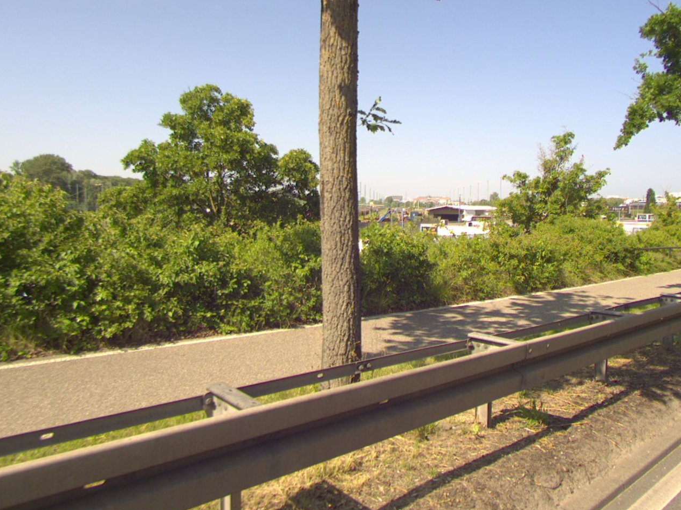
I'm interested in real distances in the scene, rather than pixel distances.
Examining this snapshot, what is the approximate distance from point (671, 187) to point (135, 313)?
41740mm

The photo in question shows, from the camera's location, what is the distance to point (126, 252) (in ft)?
21.7

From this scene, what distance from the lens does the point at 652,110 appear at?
11.5 m

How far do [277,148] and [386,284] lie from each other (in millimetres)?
7987

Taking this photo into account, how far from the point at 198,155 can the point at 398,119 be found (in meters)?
10.4

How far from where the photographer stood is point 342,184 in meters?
3.44

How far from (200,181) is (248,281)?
6.03 metres

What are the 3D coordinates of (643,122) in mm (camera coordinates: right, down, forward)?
(6462, -2735, 11474)

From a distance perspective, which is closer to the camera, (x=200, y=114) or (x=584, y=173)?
(x=200, y=114)

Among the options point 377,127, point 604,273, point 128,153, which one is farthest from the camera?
point 604,273

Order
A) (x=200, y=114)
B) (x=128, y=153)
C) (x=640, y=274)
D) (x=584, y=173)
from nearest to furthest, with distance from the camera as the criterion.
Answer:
(x=128, y=153) < (x=200, y=114) < (x=640, y=274) < (x=584, y=173)

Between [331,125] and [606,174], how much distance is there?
20.3m

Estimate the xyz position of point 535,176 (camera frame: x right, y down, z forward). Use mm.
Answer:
(7431, -2899, 20518)

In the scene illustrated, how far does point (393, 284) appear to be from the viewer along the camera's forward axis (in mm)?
8487

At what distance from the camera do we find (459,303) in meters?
9.40

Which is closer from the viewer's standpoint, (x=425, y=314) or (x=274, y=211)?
(x=425, y=314)

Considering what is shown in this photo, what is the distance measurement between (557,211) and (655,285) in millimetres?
6966

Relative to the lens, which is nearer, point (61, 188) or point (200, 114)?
point (61, 188)

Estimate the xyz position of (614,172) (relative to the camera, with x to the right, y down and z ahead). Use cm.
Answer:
(1048, -303, 2059)

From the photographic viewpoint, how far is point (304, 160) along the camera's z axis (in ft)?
48.6

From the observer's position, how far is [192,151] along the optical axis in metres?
14.8

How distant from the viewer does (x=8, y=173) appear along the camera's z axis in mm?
6091

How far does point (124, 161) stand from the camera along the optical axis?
1215cm
